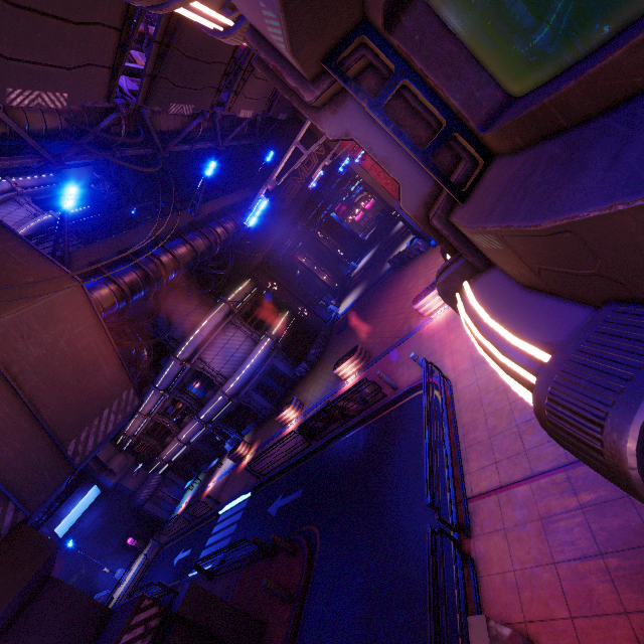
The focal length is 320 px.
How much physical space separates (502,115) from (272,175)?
16.3 feet

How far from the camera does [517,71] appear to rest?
1.98m

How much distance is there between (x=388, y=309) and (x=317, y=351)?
29.2 feet

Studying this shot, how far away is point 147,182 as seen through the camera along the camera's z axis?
26250 mm

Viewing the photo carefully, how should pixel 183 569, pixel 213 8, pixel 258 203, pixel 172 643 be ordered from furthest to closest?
1. pixel 183 569
2. pixel 172 643
3. pixel 258 203
4. pixel 213 8

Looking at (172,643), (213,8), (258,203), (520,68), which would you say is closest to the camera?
(520,68)

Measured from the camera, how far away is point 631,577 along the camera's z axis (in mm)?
4406

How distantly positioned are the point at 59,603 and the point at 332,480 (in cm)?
846

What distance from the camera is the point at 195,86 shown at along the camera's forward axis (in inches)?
428

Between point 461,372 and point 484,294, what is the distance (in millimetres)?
8314

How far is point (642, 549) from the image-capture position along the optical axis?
4.49 metres

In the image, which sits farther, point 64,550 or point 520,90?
point 64,550

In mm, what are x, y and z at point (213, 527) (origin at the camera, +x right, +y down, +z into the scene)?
(-6808, 12951, 20266)

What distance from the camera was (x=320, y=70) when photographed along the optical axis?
8.71 feet

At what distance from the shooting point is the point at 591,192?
1.35 m

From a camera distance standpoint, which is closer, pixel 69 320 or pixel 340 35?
pixel 340 35

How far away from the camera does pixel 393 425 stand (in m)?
11.9

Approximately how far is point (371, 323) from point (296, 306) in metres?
12.1

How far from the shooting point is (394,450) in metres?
10.8

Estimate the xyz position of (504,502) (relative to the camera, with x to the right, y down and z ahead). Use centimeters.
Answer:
(367, 363, 648)

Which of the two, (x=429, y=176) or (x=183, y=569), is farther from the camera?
(x=183, y=569)

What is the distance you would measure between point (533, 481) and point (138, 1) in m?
8.96

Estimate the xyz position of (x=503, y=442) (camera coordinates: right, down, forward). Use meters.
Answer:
(4.19, 2.77, 7.43)
